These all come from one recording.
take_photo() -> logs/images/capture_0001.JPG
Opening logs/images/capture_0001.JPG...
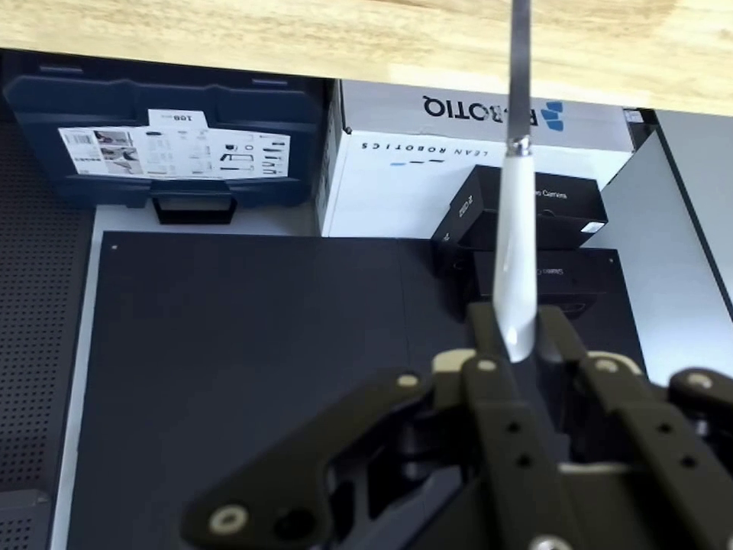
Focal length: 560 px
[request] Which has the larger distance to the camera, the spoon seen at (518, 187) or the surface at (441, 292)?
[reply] the surface at (441, 292)
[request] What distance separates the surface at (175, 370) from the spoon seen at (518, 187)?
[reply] 72.9 cm
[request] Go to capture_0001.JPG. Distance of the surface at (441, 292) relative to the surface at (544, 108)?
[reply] 32.7 cm
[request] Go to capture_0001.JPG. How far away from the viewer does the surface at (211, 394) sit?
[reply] 79.5 cm
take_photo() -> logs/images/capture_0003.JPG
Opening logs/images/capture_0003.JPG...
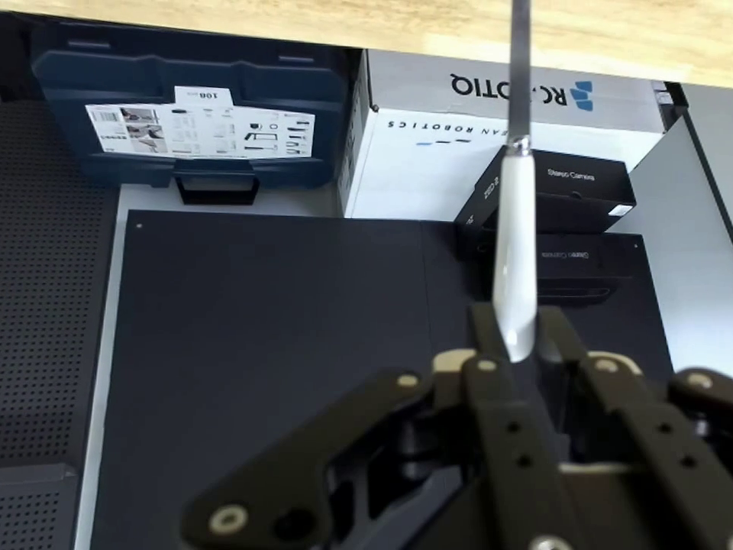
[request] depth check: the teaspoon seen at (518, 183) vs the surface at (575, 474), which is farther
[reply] the teaspoon seen at (518, 183)
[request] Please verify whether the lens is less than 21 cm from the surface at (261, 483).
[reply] yep
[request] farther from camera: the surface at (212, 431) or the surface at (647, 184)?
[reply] the surface at (647, 184)
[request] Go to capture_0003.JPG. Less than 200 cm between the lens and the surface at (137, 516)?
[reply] yep
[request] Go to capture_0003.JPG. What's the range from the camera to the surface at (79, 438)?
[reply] 77.3 cm
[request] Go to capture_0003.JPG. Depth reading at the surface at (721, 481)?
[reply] 7.9 cm
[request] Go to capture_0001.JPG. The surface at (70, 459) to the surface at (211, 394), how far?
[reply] 19.2 cm
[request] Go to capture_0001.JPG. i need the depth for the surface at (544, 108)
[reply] 76.3 cm
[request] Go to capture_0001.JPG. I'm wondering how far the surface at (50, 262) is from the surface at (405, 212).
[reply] 53.7 cm
